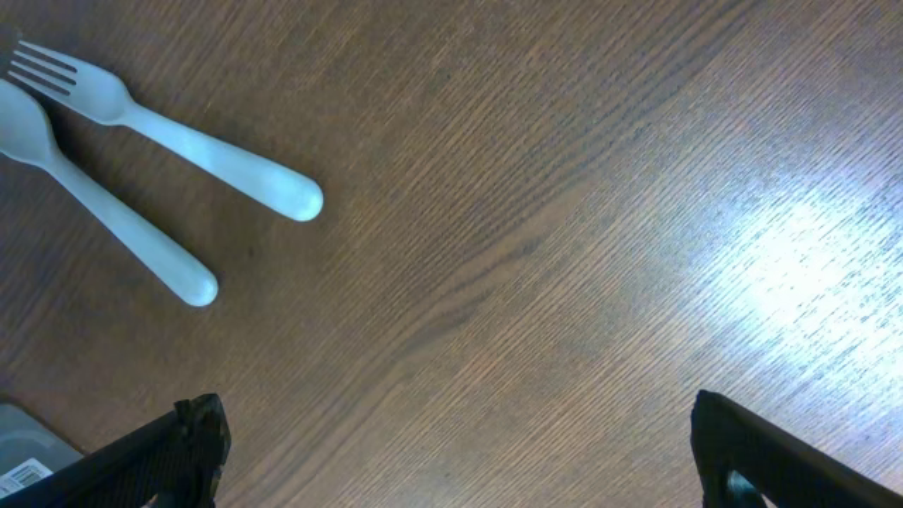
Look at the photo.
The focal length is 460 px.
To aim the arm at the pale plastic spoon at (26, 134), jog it 21.3 centimeters left and 3.0 centimeters up.
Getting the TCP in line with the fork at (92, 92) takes 17.6 centimeters left and 5.0 centimeters up.
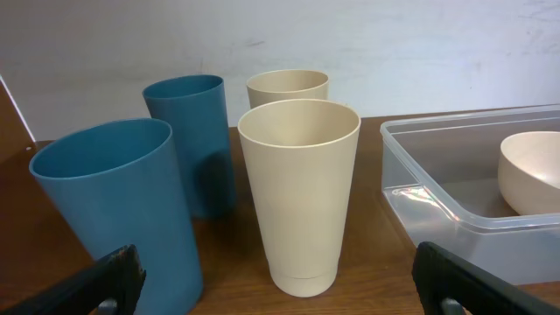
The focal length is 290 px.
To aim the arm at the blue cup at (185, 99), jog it 9.4 centimeters left and 0.1 centimeters up.
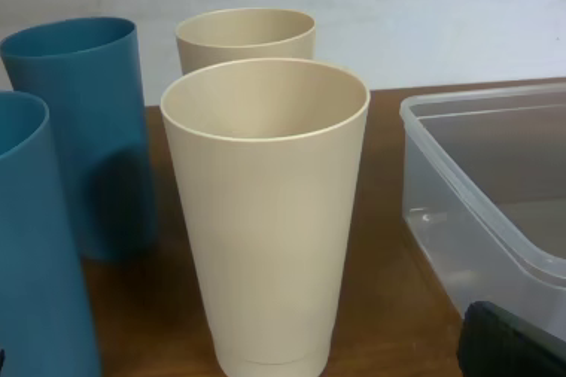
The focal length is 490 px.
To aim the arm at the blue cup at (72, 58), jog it 9.4 centimeters left and 0.1 centimeters up.
